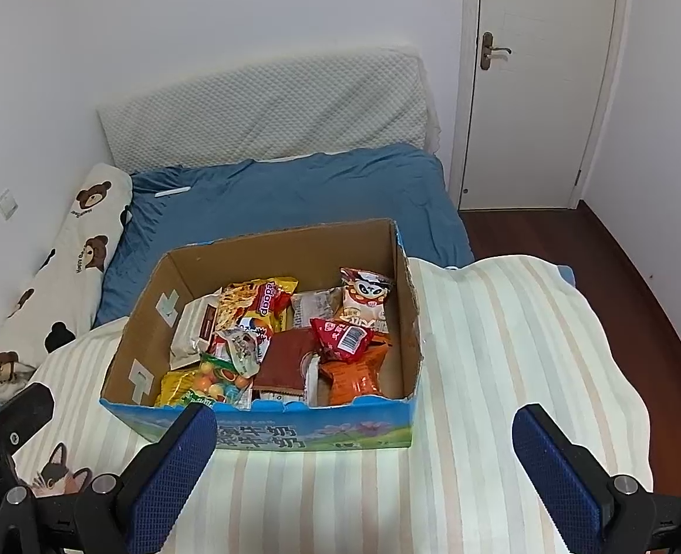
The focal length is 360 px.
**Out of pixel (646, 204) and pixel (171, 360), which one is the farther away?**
pixel (646, 204)

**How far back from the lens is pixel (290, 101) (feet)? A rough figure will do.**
5

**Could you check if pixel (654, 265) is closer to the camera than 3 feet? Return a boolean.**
false

